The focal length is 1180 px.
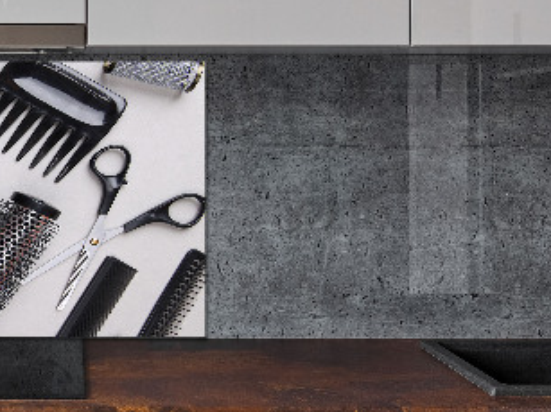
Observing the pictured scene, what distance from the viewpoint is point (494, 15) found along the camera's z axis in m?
2.03

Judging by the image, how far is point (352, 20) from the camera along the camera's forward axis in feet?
6.53

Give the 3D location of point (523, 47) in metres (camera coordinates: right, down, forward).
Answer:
(0.40, -0.26, 2.06)

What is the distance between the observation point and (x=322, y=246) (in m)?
2.36

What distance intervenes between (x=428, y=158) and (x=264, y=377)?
2.17 ft

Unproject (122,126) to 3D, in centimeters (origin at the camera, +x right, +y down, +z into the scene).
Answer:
(-29, -15, 226)

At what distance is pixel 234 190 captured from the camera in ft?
7.62

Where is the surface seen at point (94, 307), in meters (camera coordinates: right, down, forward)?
(-0.35, 0.20, 2.27)

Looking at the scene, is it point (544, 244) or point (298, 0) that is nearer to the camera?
point (298, 0)

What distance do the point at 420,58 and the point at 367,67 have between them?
0.10m

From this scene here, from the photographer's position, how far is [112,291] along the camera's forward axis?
2.27 meters

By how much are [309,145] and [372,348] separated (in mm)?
410

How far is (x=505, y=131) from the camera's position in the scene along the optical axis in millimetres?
2398

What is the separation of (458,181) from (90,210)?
0.72 metres

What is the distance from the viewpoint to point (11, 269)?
88.4 inches

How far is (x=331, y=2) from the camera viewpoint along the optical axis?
1.98m

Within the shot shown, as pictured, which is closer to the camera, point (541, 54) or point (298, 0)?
point (298, 0)

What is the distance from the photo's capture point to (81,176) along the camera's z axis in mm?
2258

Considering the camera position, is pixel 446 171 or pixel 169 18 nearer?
pixel 169 18

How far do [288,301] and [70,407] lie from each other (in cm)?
77

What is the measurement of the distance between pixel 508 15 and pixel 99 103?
2.48 feet
